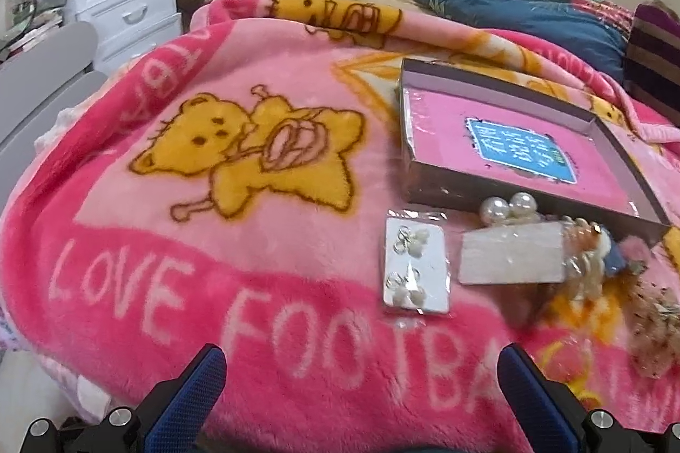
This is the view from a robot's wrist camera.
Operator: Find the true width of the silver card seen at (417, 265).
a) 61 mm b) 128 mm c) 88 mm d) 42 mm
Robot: d
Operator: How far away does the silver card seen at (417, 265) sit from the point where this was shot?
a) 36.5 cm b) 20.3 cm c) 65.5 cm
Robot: b
